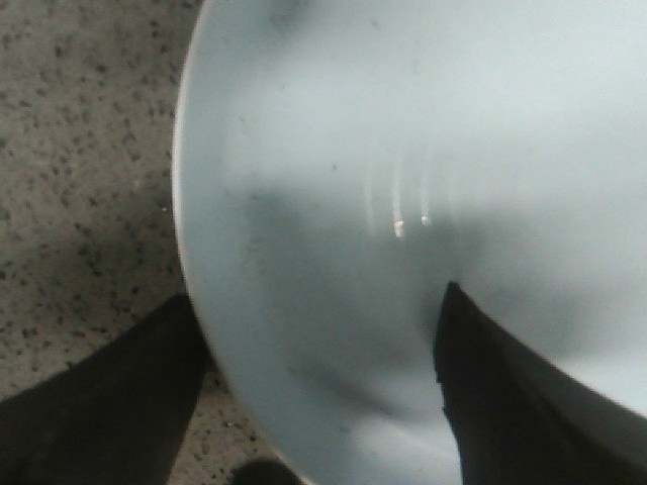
<question>I'd like the distance from the camera to the surface at (236, 208). Answer in cm. Leave out the unit.</question>
<answer>11.5</answer>
<question>For this image, determine the depth of the surface at (365, 70). Answer in cm. Leave out the unit.</question>
<answer>11.6</answer>
<question>Is it the case that the surface at (288, 380) lies farther from the camera than the surface at (116, 439)? True or false?</question>
<answer>true</answer>
<question>I want the depth gap: how far behind the surface at (157, 383) is the surface at (111, 232) in cm? Leave out the unit.</question>
<answer>2.7</answer>
<question>Give the depth of the surface at (364, 375) relative to the camera. Answer in cm. Leave out the unit.</question>
<answer>12.7</answer>
<question>Straight-line distance, the surface at (365, 70) to the surface at (111, 232) in cm? Leave out the unit.</question>
<answer>7.3</answer>
